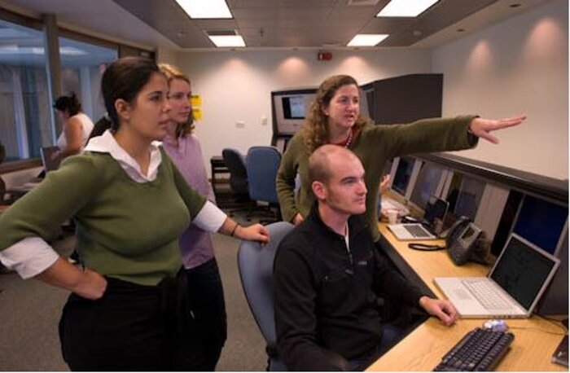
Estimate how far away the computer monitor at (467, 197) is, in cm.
235.9
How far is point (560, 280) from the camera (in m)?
1.49
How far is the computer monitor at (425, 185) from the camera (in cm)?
296.3
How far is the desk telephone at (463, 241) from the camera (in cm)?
202.1
